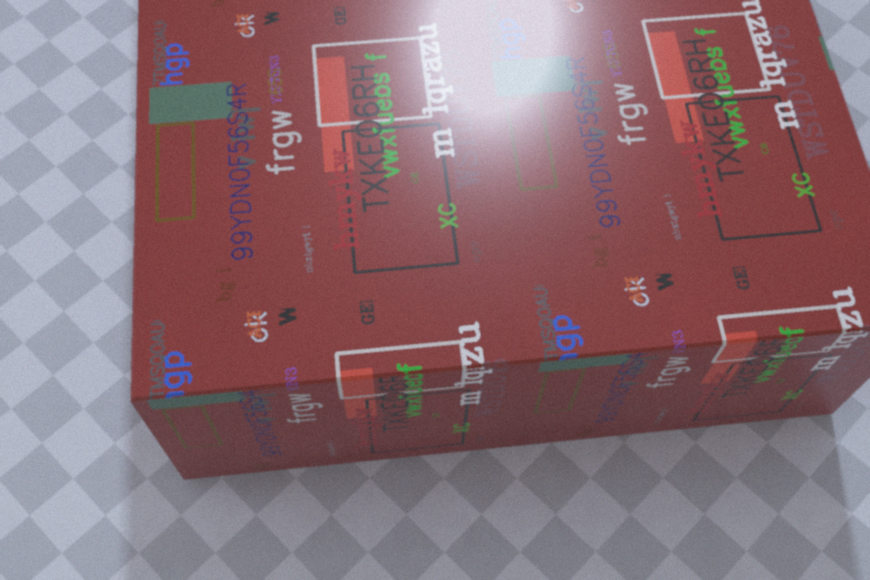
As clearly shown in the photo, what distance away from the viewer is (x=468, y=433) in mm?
299

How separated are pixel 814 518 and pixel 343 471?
0.14 m

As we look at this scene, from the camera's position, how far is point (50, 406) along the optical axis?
0.32m

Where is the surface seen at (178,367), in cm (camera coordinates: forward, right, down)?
(25.3, -6.2, 1.9)

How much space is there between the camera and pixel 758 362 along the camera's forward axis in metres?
0.27

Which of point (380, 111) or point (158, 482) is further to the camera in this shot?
point (158, 482)

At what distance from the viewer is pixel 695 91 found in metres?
0.29

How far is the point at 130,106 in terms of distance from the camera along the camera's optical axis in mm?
369

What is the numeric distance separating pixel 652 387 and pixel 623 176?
57mm

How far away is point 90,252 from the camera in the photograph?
34.2 centimetres

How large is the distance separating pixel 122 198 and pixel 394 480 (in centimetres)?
13.4

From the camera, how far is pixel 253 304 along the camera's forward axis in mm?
261

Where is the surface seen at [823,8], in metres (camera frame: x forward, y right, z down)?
(0.394, 0.146, -0.106)

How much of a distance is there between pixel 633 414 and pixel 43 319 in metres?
0.18

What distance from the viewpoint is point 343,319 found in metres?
0.26

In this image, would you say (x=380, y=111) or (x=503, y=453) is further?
(x=503, y=453)

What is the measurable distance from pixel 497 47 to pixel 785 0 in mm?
87

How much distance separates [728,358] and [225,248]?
0.432 feet

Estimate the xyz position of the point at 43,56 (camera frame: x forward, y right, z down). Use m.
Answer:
(0.378, -0.141, -0.084)

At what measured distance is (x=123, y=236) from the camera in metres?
0.34
